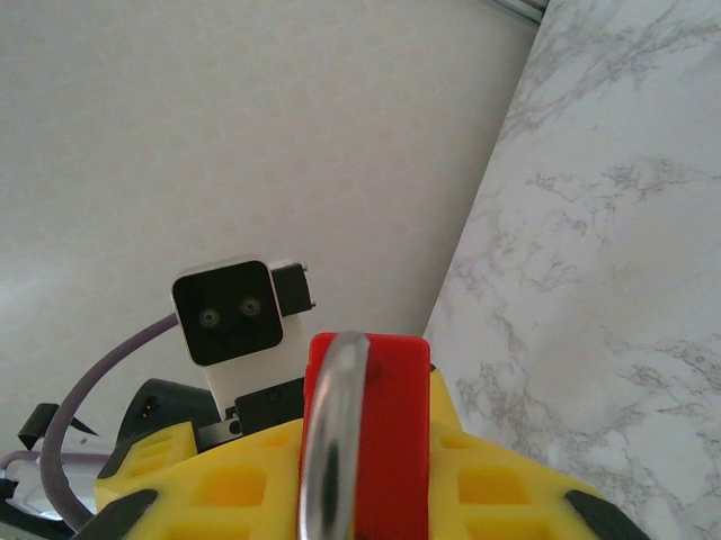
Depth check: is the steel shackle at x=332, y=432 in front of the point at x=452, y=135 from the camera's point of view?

Yes

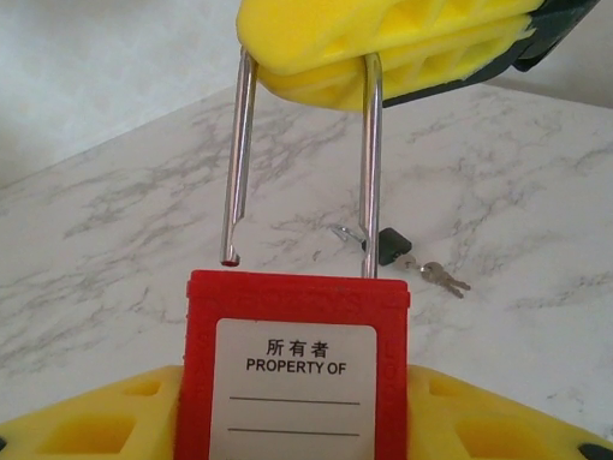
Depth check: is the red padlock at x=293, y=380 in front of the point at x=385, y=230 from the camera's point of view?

Yes

